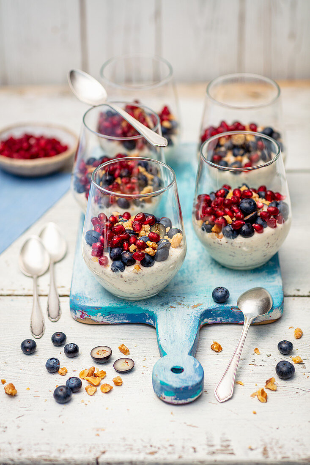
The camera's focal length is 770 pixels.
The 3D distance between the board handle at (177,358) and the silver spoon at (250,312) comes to 8.1cm.
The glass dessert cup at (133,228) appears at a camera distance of 62.9cm.
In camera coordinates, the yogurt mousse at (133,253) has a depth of 61.8cm.
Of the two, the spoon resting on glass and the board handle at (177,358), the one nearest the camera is the board handle.
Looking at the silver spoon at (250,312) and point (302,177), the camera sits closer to the silver spoon at (250,312).
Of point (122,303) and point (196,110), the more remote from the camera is point (196,110).
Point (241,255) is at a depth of 67.0cm.
